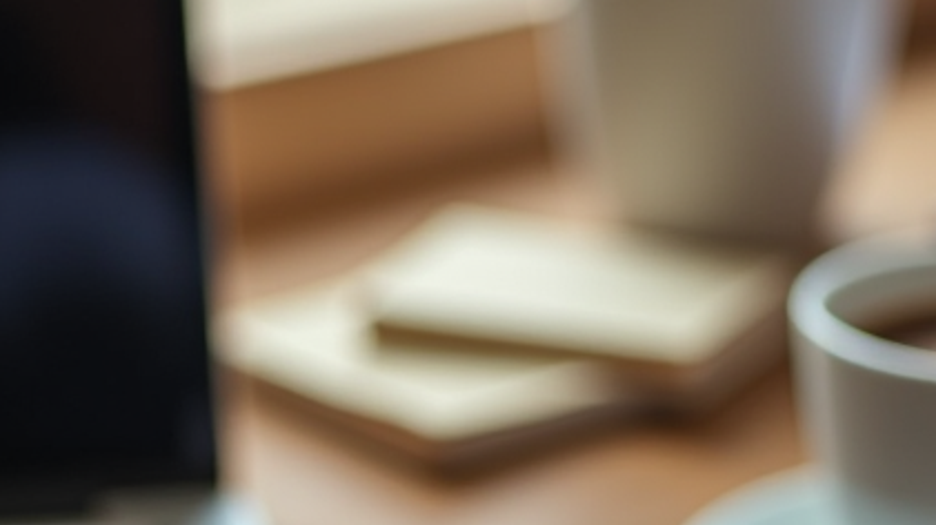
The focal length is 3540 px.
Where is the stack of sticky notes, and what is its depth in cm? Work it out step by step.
Pixel: (516, 330)
Edge pixels: (225, 359), (779, 312)
Apparent span = √((779 - 225)² + (359 - 312)²) = 556 px
True span ≈ 15.0 cm
Distance = focal length × true span / apparent span = 3540 × 15.0 / 556 = 95.5 cm
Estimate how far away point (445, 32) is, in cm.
110.3
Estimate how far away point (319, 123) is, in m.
1.081
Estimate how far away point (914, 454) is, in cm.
75.2
